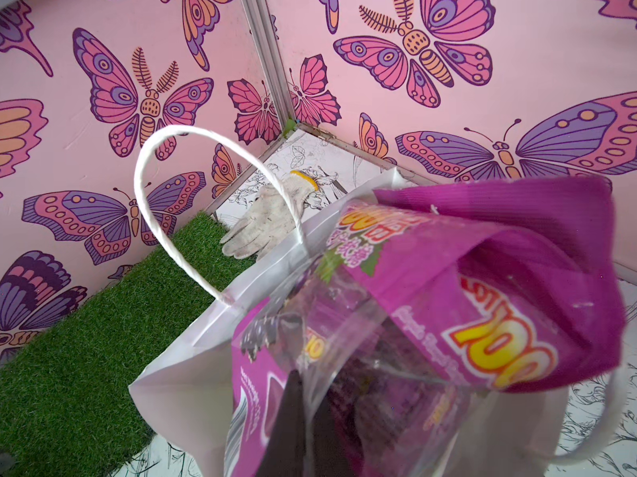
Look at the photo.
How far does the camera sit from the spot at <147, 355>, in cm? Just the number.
43
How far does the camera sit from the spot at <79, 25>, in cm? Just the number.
33
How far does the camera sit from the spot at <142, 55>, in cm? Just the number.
40
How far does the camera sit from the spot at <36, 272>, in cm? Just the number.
42
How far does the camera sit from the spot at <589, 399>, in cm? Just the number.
34
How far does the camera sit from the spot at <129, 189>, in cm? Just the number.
47
